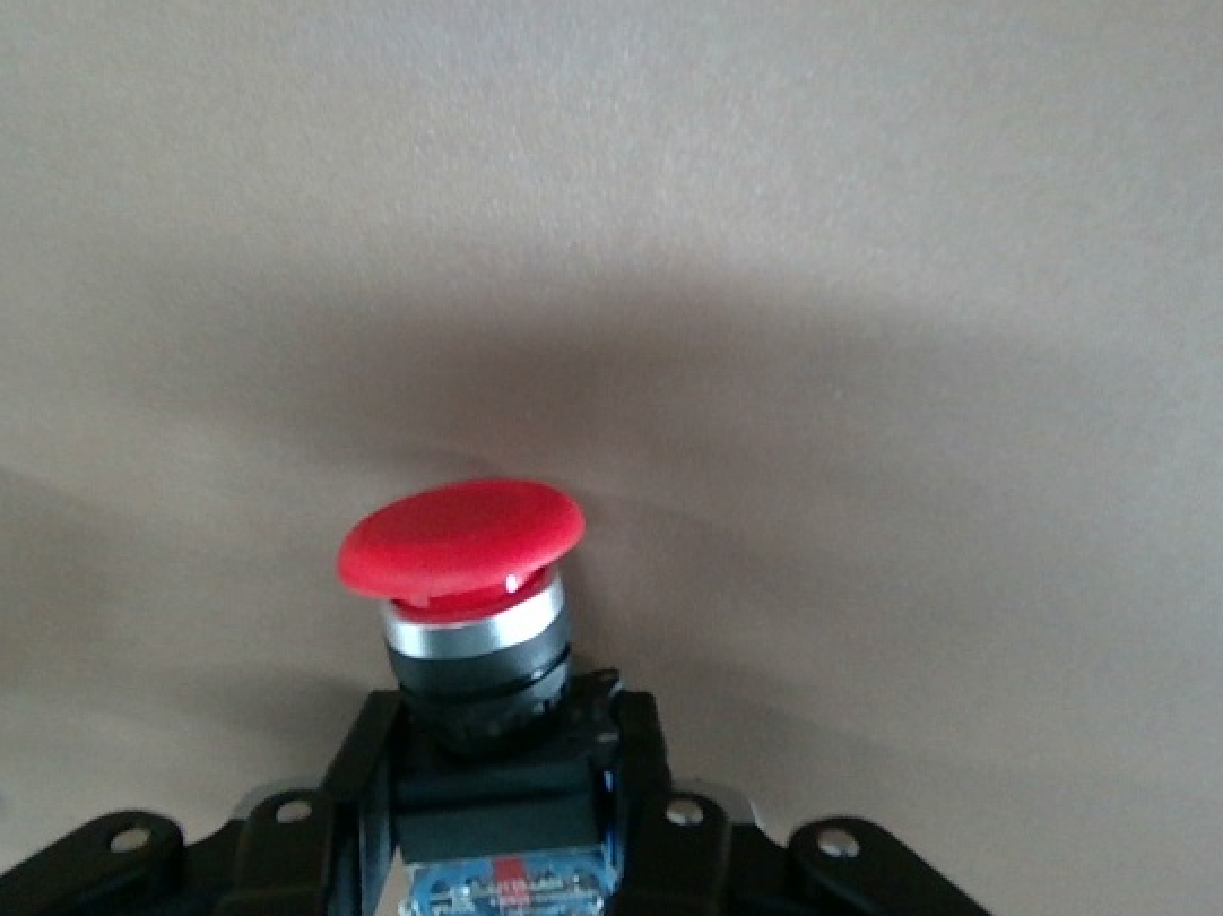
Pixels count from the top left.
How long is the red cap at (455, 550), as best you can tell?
3.9 centimetres
